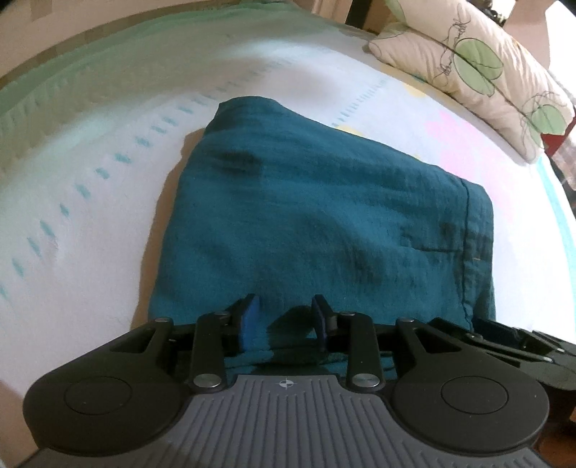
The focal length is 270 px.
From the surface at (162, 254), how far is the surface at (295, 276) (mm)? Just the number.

82

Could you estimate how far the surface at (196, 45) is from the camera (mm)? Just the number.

394

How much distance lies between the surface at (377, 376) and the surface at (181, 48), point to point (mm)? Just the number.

558

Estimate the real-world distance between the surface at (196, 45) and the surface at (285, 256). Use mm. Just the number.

488

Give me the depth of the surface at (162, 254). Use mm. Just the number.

153

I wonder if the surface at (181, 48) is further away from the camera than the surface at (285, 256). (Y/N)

Y

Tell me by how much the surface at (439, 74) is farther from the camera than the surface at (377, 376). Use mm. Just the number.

422

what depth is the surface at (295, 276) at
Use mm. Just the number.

154

